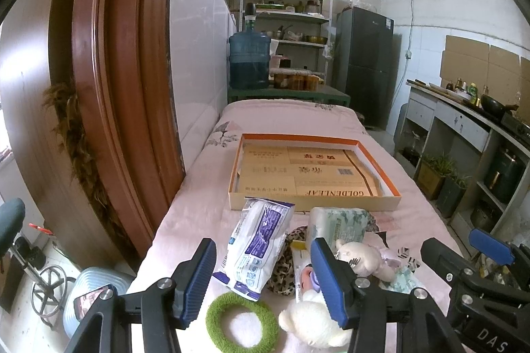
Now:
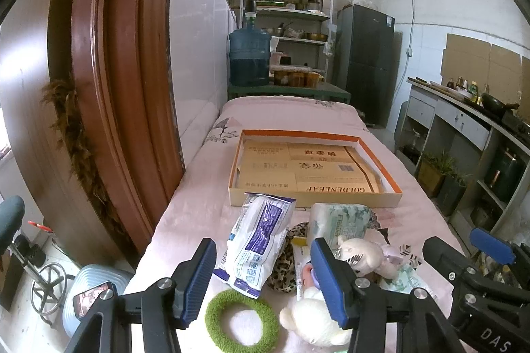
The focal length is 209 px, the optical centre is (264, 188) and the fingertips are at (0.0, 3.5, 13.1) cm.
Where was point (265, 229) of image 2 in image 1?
[264, 233]
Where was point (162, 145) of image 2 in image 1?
[162, 150]
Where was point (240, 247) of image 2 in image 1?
[240, 250]
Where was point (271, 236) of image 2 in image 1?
[271, 240]
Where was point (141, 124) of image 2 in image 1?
[142, 130]
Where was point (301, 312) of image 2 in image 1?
[300, 314]
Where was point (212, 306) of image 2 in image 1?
[213, 308]
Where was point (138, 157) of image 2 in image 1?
[139, 161]
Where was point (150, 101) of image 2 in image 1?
[150, 106]
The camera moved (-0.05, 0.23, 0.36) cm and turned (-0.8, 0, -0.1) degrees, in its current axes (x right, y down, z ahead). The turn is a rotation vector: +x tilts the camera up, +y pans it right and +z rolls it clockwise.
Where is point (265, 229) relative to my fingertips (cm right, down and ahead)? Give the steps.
In image 1: (264, 233)
Lens distortion: small
With the camera's turn undone = (264, 233) rotated by (0.8, 0, 0.1) degrees = (264, 230)
Parallax in x = 264 - 265 = -1 px, too small to triangulate
Depth ≈ 20.9 cm
Right of the camera = (x - centre x) * depth / focal length = (265 - 264) * 20.9 / 209 = 0.1 cm
Down from the camera = (y - centre y) * depth / focal length = (229 - 188) * 20.9 / 209 = 4.1 cm
Offset = (right, down, depth) - fingertips = (0.1, 4.1, 20.9) - (0.0, 3.5, 13.1) = (0.1, 0.6, 7.8) cm
Would closing now pinch that exact spot? no
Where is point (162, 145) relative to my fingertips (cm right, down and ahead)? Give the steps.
In image 1: (162, 150)
Lens distortion: too large to triangulate
Depth ≈ 29.4 cm
Right of the camera ≈ -16.0 cm
Down from the camera ≈ -6.6 cm
Offset = (right, down, depth) - fingertips = (-16.0, -6.6, 29.4) - (0.0, 3.5, 13.1) = (-16.0, -10.1, 16.3) cm
Would closing now pinch that exact spot? no
